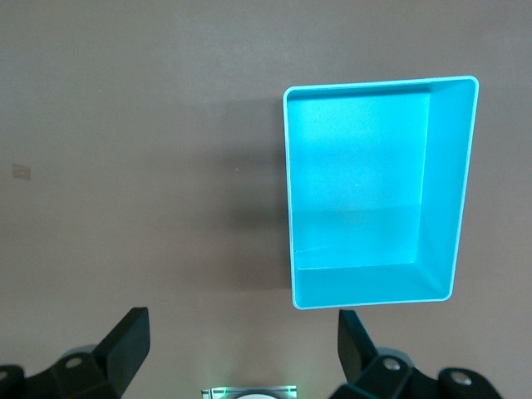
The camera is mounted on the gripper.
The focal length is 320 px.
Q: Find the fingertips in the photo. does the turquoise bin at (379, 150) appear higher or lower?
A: In the photo, the turquoise bin at (379, 150) appears higher than the fingertips.
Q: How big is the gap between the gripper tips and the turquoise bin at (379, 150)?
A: 0.420m away.
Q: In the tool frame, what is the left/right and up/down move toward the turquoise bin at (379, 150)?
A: Move 0.192m right and 0.100m up.
